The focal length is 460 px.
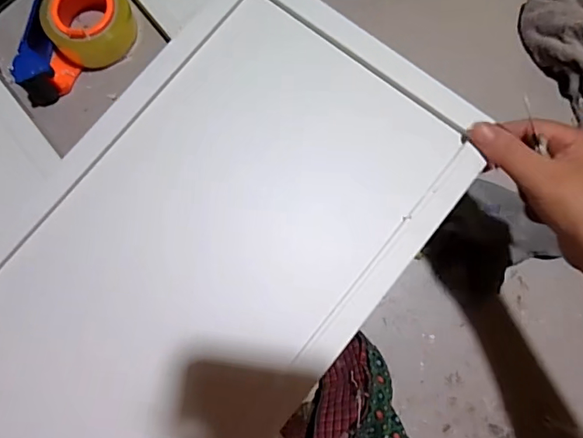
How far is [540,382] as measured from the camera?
508 millimetres

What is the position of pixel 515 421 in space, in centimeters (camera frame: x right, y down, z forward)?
(22.6, 20.6, 50.3)

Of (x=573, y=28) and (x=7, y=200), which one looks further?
(x=573, y=28)

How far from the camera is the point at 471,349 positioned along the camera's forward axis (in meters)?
0.51

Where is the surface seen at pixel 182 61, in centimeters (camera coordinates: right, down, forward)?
(-8.6, -12.4, 35.6)

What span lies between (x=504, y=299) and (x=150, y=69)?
0.43 meters

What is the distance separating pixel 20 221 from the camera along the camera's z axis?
0.33m

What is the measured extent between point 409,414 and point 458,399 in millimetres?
54

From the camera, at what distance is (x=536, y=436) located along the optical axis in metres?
0.50

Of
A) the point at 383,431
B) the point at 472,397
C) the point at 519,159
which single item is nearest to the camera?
the point at 519,159

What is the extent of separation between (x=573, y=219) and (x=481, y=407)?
0.27 m

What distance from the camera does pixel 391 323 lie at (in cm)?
51.3

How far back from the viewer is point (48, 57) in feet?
1.75

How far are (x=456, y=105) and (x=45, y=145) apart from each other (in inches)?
13.32

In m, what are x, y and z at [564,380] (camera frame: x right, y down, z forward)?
(0.276, 0.164, 0.507)

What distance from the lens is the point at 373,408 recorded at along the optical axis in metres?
0.43

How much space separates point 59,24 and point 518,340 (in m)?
0.61

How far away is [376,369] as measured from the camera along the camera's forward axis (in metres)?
0.46

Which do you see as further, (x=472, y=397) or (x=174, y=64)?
(x=472, y=397)

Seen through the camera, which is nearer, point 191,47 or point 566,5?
point 191,47

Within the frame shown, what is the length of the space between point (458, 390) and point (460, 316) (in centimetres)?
7.6

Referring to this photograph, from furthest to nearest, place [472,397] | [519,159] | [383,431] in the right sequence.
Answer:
[472,397] > [383,431] > [519,159]

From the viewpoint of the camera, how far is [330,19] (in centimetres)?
36.5
